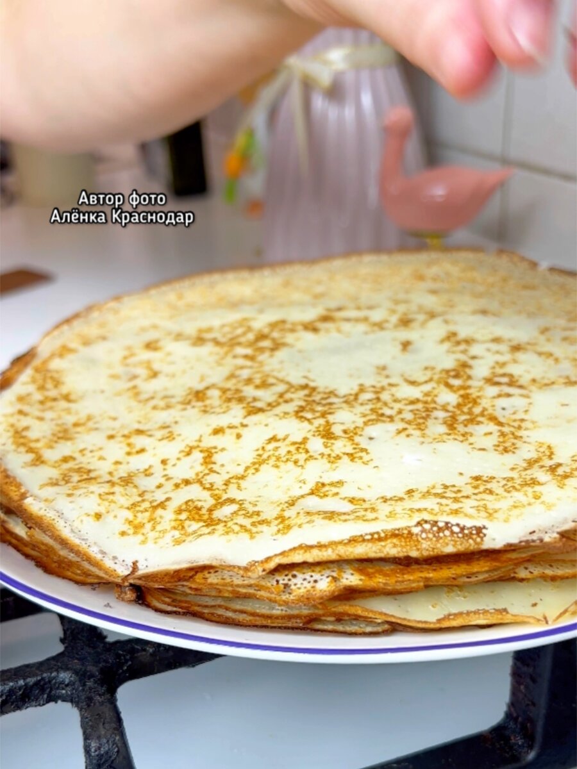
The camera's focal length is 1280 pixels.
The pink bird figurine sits 84.7cm from the camera.
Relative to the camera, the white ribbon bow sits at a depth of 91.2cm.
